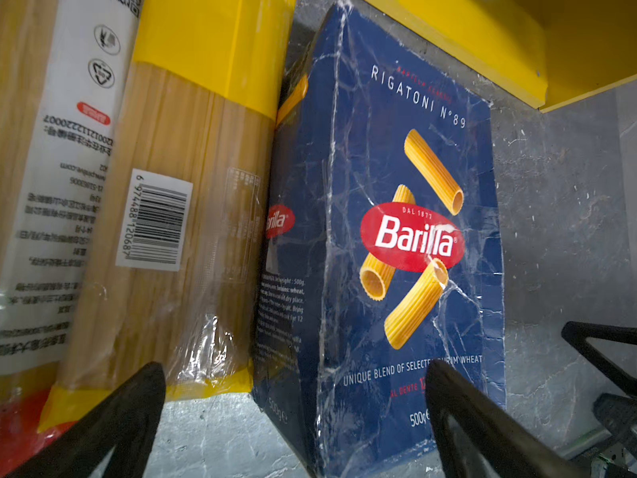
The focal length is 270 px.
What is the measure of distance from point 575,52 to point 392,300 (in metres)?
0.443

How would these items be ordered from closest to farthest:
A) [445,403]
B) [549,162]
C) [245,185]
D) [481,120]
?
[445,403] → [245,185] → [481,120] → [549,162]

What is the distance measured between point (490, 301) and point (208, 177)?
18.3cm

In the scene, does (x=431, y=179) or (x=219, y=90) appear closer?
(x=219, y=90)

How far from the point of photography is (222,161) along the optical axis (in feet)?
0.426

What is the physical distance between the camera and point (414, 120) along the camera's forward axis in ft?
0.524

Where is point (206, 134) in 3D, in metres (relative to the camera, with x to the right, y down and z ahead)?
(-0.055, -0.048, 0.126)

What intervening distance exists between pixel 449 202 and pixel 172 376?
177 millimetres

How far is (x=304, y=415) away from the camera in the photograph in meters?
0.110

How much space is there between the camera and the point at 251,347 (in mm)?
142

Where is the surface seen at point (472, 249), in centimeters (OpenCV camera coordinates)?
(9.8, 0.6, 18.2)

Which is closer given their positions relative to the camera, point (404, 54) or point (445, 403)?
point (445, 403)

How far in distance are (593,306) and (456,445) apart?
520mm

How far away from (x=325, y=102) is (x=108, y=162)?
0.328 feet

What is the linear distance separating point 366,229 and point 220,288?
77 millimetres

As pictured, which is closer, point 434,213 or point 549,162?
point 434,213

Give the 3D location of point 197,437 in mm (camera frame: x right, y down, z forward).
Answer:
(-67, 102, 146)

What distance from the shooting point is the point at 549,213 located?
0.393m

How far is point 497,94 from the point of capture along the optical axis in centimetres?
34.0

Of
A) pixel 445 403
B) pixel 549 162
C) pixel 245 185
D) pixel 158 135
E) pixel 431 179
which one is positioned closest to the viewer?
pixel 445 403

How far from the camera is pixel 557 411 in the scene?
14.34 inches

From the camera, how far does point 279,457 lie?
0.562 ft

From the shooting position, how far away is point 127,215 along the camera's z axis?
0.346 feet
